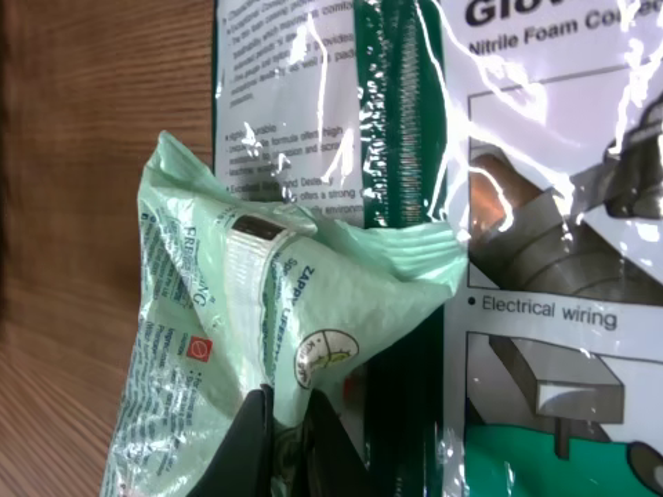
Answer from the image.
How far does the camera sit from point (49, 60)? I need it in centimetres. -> approximately 20.3 cm
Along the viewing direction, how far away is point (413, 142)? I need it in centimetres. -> approximately 9.7 cm
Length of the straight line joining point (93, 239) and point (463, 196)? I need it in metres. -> approximately 0.166 m
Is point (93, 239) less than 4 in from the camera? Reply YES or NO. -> NO
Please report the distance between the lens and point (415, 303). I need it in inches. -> approximately 3.5 in
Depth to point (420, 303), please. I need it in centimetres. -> approximately 8.8 cm
